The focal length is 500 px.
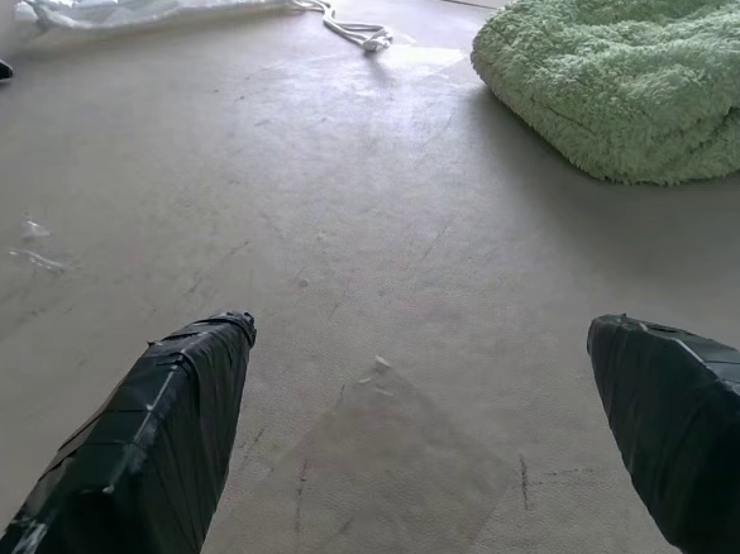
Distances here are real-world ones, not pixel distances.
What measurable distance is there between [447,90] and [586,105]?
93 millimetres

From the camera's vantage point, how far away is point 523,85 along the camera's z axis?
0.739 feet

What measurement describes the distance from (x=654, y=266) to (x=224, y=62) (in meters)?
0.270

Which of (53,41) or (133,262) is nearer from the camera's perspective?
(133,262)

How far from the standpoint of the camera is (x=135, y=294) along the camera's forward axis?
0.557ft

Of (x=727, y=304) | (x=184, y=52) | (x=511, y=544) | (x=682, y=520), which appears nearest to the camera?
(x=682, y=520)

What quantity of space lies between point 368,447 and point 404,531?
2.3 centimetres

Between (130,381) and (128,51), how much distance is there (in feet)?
1.107

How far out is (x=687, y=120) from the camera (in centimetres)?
18.4

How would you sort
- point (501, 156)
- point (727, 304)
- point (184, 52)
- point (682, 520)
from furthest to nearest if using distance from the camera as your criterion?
point (184, 52) > point (501, 156) > point (727, 304) > point (682, 520)

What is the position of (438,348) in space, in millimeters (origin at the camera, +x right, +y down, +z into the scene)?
(20, 22, 150)

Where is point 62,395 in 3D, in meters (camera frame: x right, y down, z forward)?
(-0.089, 0.034, 0.142)

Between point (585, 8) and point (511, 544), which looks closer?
point (511, 544)

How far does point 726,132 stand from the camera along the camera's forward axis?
19.0 centimetres

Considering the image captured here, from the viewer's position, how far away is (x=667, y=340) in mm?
77

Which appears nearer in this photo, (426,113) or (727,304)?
(727,304)

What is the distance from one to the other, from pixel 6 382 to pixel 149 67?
234 mm

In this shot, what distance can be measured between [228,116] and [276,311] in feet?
0.464

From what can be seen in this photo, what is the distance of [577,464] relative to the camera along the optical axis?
0.123m

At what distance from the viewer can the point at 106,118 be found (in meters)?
0.264

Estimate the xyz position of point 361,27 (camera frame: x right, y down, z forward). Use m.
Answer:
(-0.006, -0.173, 0.345)

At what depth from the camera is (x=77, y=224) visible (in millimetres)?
199

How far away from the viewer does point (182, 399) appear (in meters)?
0.067
